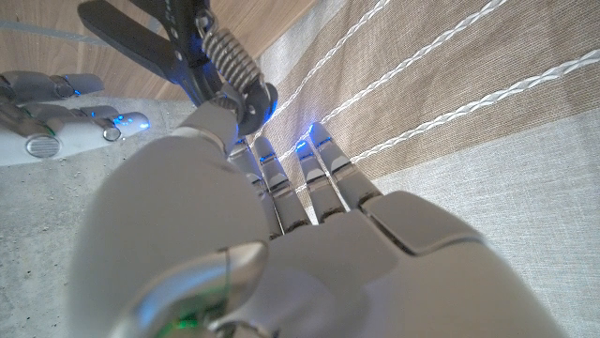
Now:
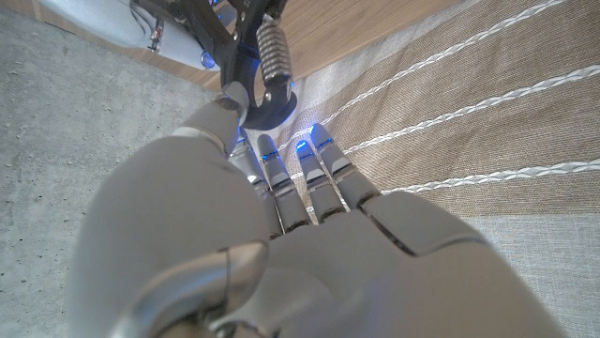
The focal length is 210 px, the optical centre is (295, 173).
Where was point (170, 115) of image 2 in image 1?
[131, 141]
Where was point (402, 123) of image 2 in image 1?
[366, 80]
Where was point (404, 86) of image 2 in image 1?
[359, 41]
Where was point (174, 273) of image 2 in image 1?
on the gripper
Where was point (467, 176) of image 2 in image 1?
[436, 117]
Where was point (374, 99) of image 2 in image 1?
[334, 63]
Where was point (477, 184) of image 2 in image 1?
[447, 123]
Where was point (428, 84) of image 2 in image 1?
[382, 32]
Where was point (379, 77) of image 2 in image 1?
[332, 38]
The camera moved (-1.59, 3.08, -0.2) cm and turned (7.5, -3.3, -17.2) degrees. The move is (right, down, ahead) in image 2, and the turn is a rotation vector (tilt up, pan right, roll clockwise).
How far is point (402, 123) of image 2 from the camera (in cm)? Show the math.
Same point in image 1: (366, 80)
Lens distortion: small, but non-square pixels can throw off triangulation
Estimated depth ≈ 41.8 cm
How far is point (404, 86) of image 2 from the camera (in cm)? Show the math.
Same point in image 1: (359, 41)
Lens distortion: small, but non-square pixels can throw off triangulation
Estimated depth ≈ 41.8 cm
